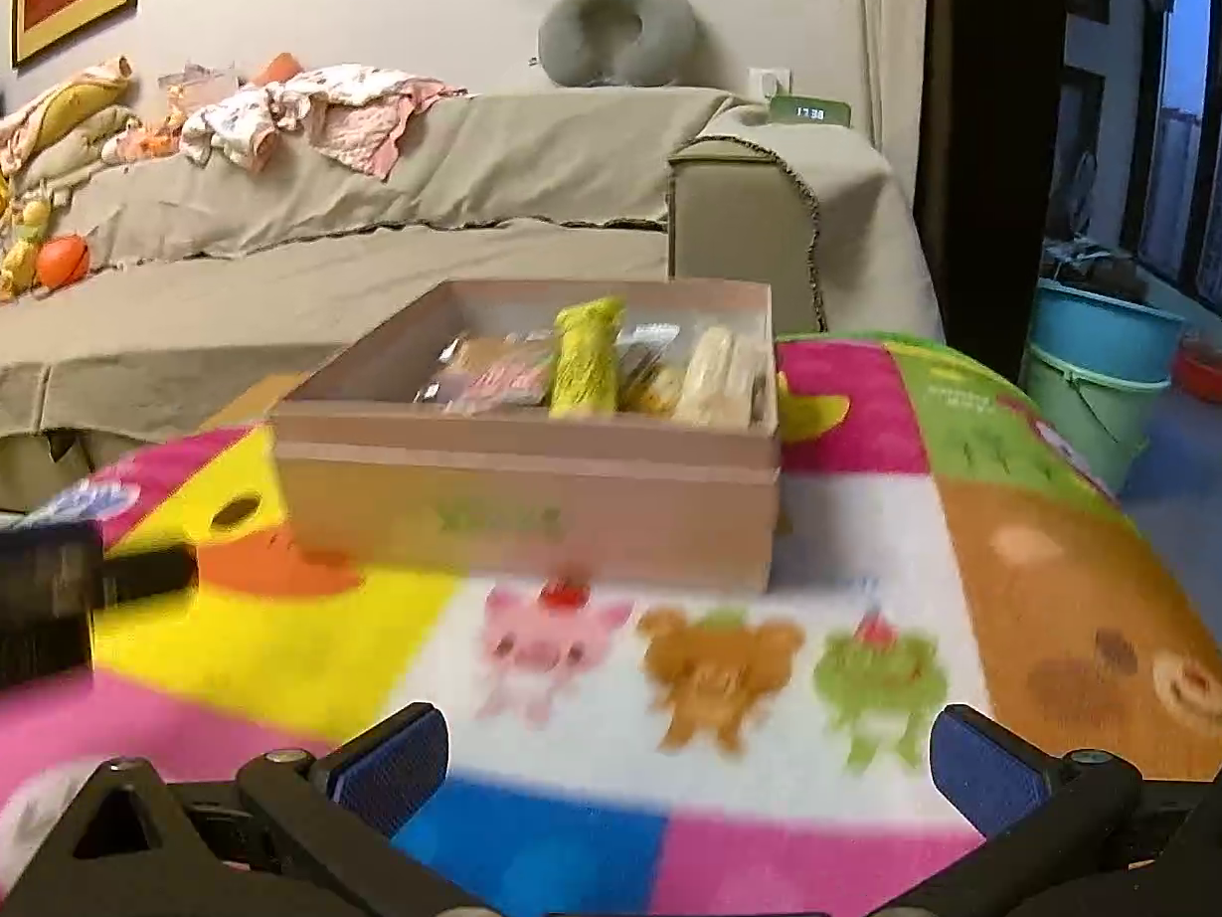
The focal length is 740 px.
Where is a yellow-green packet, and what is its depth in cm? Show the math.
Pixel: (588, 355)
Edges: (553, 355), (618, 359)
Apparent size = √((618 - 553)² + (359 - 355)²) = 65 px
True size ≈ 2.9 cm
Distance = focal length · true size / apparent size = 740 · 2.9 / 65 = 33.0 cm
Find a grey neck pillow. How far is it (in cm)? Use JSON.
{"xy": [617, 32], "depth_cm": 128.3}
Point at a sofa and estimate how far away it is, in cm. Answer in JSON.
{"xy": [379, 261], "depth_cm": 107.4}
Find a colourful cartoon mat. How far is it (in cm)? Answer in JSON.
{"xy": [777, 758], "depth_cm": 21.1}
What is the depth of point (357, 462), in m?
0.257
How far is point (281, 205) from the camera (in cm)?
135.0
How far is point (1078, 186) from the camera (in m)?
3.177
